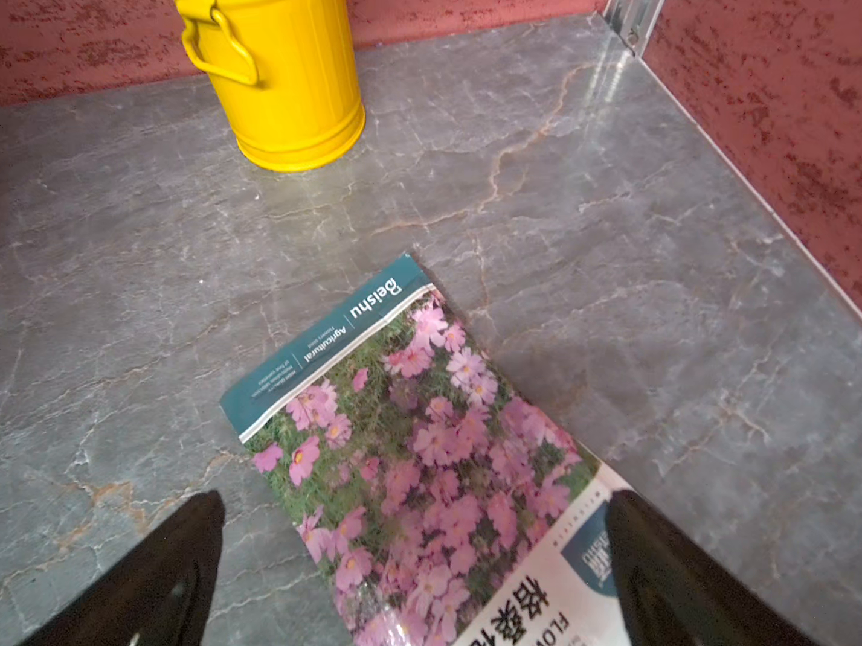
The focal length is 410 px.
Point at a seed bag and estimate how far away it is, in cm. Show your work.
Location: (444, 498)
Edges: (333, 595), (555, 425)
Size in the image = √((555 − 333)² + (595 − 425)²) = 280 px
Actual size ≈ 10.4 cm
Depth = focal length × actual size ÷ size in the image = 410 × 10.4 ÷ 280 = 15.2 cm
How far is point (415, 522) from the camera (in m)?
0.157
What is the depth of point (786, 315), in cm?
20.0
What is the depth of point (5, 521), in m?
0.170
